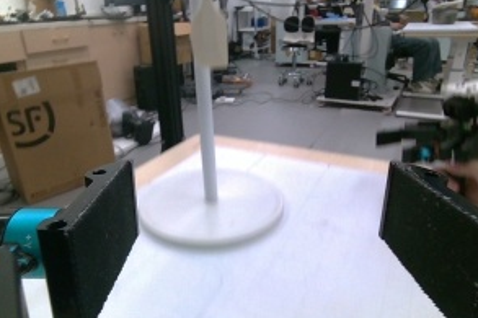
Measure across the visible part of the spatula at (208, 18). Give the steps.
Physical size: about 3.6 cm
Edge pixels: (193, 19), (224, 18)
Size in pixels = sqrt((224 - 193)^2 + (19 - 18)^2) = 31 px
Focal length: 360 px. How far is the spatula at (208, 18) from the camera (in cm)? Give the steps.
Distance = focal length * physical size / size in pixels = 360 * 3.6 / 31 = 41.8 cm
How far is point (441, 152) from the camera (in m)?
0.443
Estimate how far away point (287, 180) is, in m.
0.592
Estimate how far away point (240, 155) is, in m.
0.695
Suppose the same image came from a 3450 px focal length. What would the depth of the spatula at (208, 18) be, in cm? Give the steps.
Distance = focal length * physical size / size in pixels = 3450 * 3.6 / 31 = 400.6 cm
